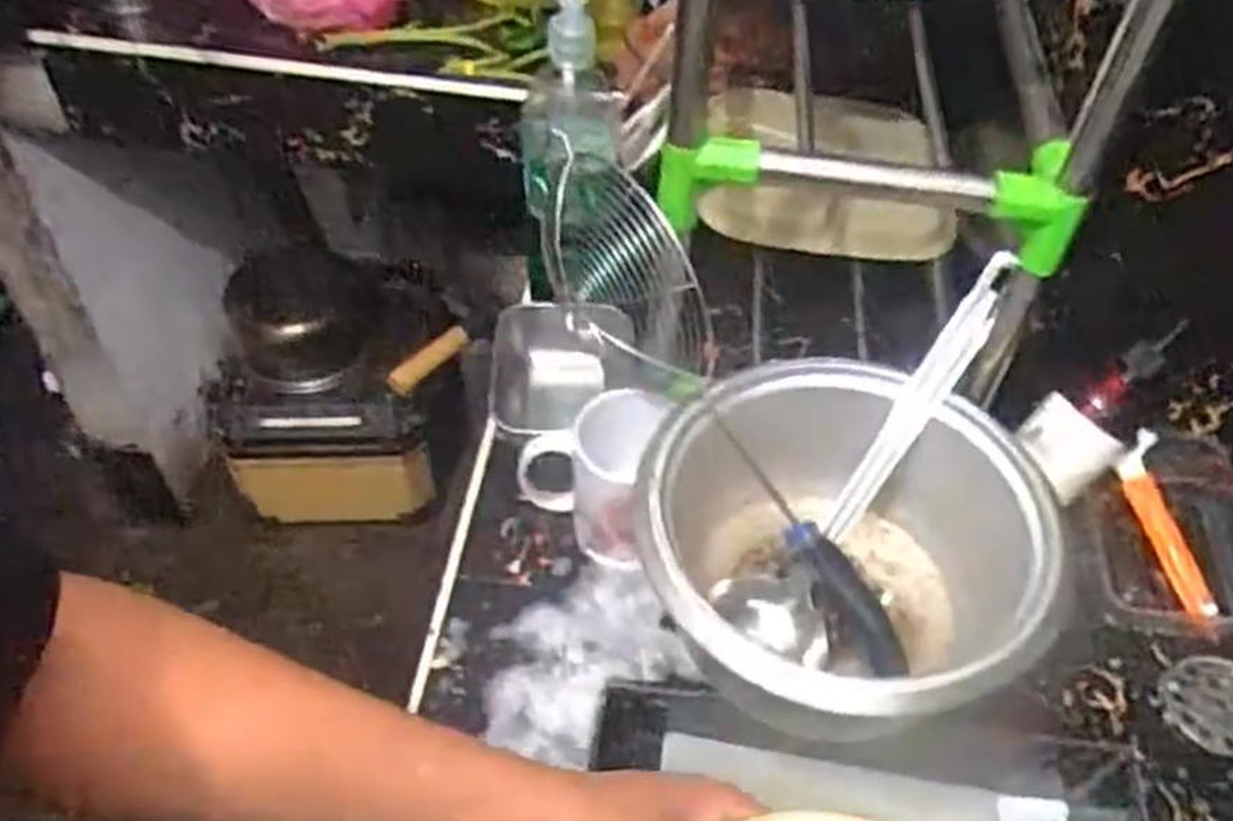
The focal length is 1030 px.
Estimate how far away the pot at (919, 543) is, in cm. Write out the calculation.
Opposite edges: (637, 543), (1069, 543)
Real size: about 27.9 cm
Apparent size = 1069 - 637 = 432 px
Distance = focal length * real size / apparent size = 1030 * 27.9 / 432 = 66.5 cm
